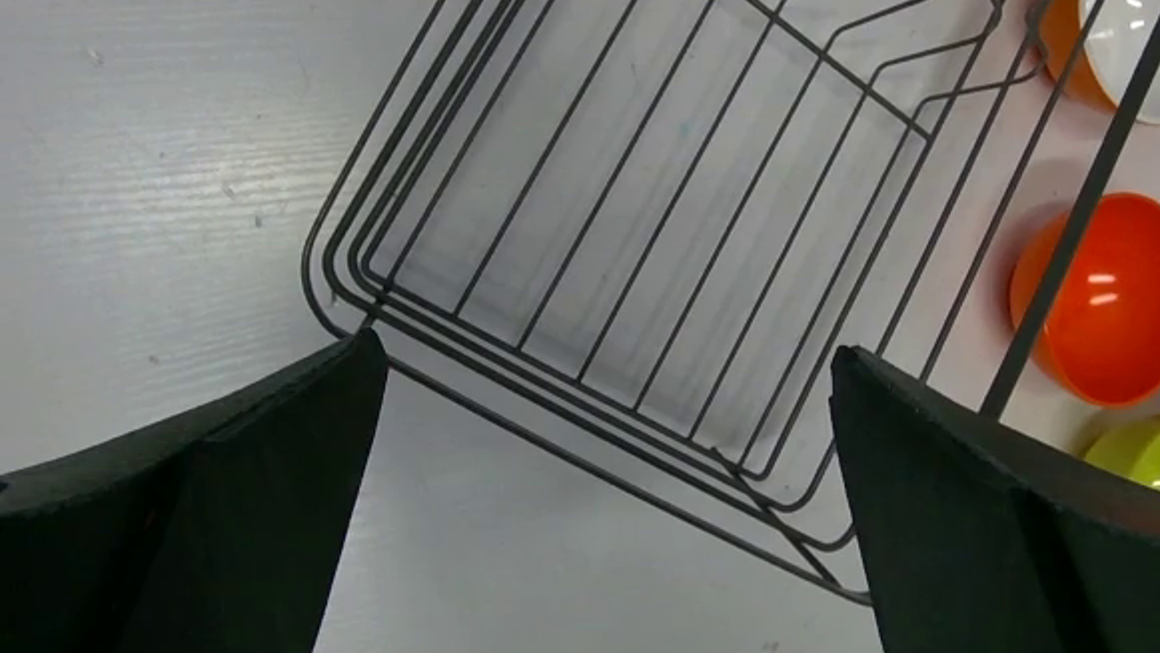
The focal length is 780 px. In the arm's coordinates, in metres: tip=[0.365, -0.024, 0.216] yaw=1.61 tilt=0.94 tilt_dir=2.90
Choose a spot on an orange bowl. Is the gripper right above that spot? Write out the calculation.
Orange bowl: pixel (1115, 332)
Where the gripper would land: (463, 308)
Error right in the picture: about 0.363 m
Error up in the picture: about -0.015 m
Picture right, in the arm's axes = (cos(yaw), sin(yaw)) = (cos(1.61), sin(1.61)) = (-0.039, 0.999)
Picture up, in the arm's axes = (-sin(yaw), cos(yaw)) = (-0.999, -0.039)
Move = error right * picture right + error up * picture up = 0.363 * (-0.039, 0.999) + (-0.015) * (-0.999, -0.039) = (0.001, 0.363) m
Goal = tip + move = (0.365, -0.024) + (0.001, 0.363) = (0.366, 0.339) m
Length of the move = sqrt(0.001^2 + 0.363^2) = 0.363 m
Lined up (within 0.02 m)? 0.363 >= 0.02, so no
